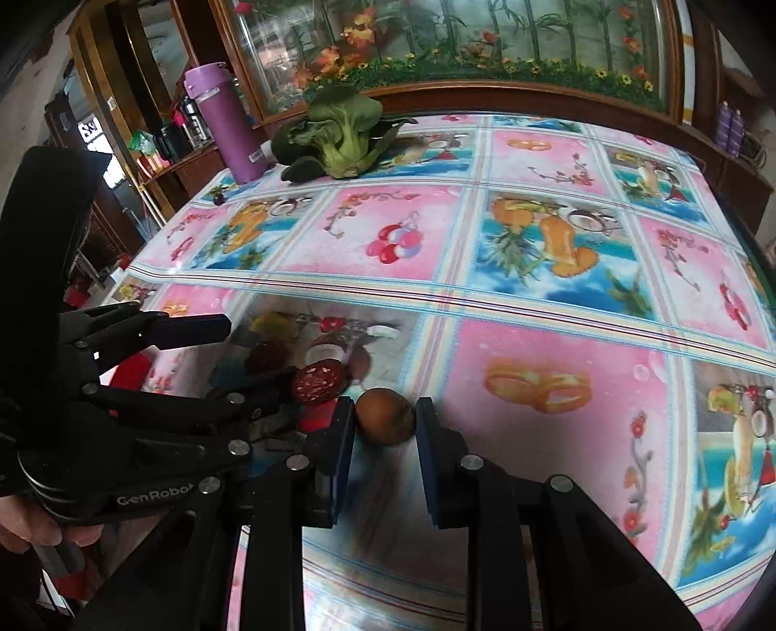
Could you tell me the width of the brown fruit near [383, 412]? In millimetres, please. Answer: 22 millimetres
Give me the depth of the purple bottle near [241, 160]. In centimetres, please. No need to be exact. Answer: 37 centimetres
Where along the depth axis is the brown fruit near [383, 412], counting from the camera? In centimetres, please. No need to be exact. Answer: 11 centimetres
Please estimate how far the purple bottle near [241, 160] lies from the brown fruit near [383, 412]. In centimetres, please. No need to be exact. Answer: 45 centimetres
